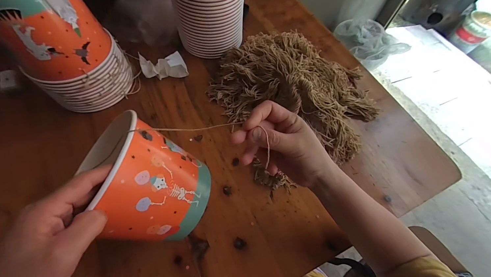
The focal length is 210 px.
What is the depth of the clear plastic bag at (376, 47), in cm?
111.6
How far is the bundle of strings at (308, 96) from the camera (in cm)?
45.9
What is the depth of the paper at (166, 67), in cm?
49.3
